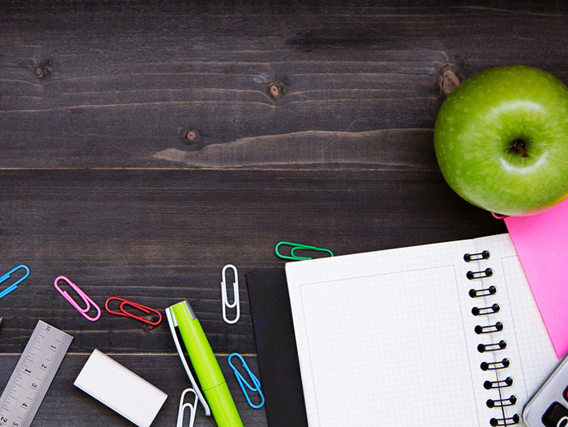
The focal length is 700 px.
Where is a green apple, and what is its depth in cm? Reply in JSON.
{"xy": [513, 141], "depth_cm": 29.6}
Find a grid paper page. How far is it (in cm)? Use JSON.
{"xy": [519, 323], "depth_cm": 32.4}
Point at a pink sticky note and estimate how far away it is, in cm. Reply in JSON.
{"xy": [557, 270], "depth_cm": 32.2}
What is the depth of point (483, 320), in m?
0.33
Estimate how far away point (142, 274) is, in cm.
33.1
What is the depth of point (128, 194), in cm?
33.3
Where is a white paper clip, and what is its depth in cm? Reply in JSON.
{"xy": [226, 296], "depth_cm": 32.9}
